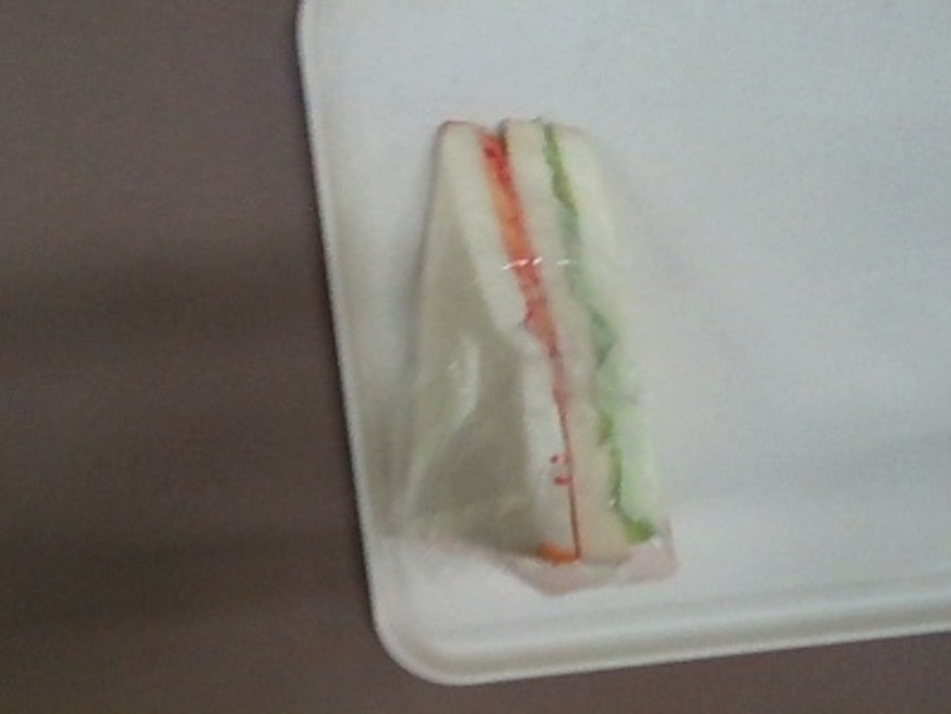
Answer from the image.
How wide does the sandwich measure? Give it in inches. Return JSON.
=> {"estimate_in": 2.9}
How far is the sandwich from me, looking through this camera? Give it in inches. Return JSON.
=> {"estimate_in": 11.8}
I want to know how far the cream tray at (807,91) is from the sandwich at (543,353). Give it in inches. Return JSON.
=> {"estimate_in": 4.9}
